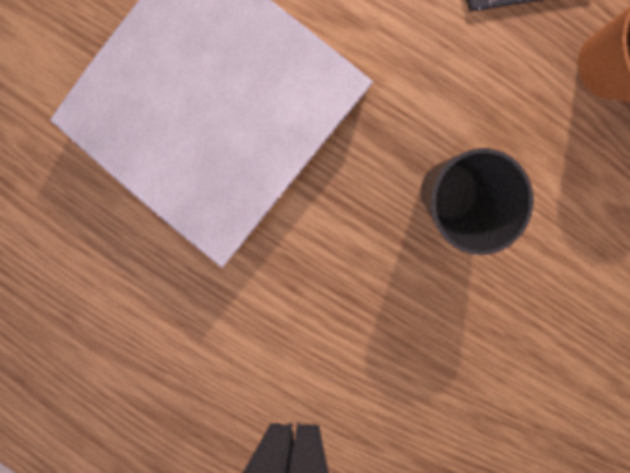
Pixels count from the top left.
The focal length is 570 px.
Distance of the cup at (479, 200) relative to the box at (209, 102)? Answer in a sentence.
They're about 0.231 meters apart.
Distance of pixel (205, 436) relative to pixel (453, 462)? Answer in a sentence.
They're about 0.236 meters apart.
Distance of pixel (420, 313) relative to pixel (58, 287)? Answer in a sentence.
They're about 0.329 meters apart.
